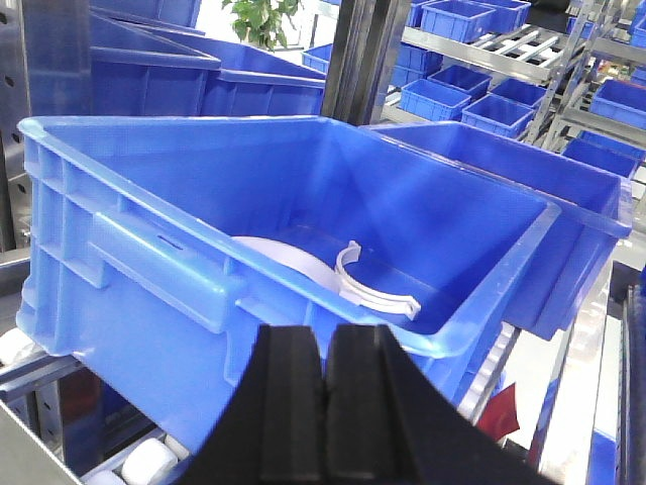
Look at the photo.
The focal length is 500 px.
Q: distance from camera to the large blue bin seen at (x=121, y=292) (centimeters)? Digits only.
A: 31.6
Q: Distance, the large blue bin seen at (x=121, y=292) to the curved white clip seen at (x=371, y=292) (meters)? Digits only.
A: 0.316
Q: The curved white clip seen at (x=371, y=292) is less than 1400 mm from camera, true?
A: Yes
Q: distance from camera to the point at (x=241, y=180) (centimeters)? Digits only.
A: 55.9
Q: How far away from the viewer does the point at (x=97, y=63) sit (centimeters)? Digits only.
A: 60.6
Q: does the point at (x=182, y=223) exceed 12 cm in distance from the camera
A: Yes
